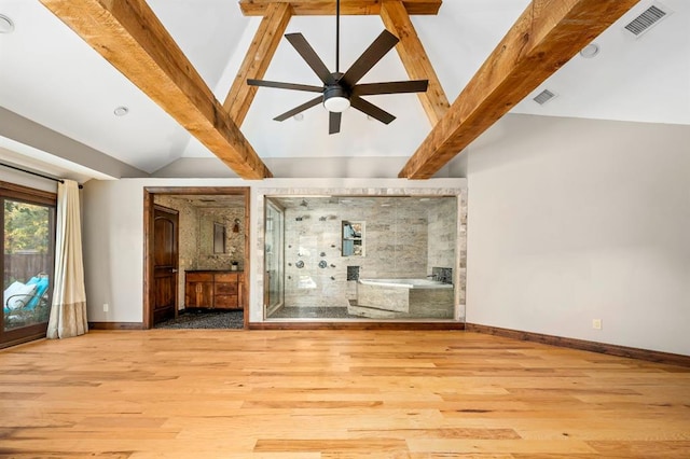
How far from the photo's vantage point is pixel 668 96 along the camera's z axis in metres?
3.47

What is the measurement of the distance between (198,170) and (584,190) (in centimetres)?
557

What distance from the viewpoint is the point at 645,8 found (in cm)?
275

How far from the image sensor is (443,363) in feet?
11.9

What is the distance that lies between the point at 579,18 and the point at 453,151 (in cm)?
201

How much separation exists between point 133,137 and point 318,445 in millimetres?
4461

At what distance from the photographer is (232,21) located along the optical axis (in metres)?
3.58

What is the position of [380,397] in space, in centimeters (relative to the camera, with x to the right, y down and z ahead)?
(28, 136, 280)

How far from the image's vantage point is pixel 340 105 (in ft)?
8.53

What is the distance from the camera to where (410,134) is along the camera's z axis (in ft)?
17.8

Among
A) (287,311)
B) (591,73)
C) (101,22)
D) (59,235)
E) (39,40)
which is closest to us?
(101,22)

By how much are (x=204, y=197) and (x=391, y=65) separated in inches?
165

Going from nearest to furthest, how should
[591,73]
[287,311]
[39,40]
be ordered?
1. [39,40]
2. [591,73]
3. [287,311]

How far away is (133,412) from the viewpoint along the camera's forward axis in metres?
2.56

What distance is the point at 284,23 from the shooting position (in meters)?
3.56

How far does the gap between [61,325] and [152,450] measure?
3608 mm

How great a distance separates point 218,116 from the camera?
285cm

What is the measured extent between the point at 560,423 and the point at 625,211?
278 cm

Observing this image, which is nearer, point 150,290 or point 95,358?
point 95,358

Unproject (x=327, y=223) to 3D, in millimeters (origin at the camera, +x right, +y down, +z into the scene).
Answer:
(-367, -122, 7113)

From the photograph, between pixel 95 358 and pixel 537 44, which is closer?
pixel 537 44

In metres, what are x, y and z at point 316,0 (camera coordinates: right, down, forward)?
(-0.29, -2.31, 3.48)

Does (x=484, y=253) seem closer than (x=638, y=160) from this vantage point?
No
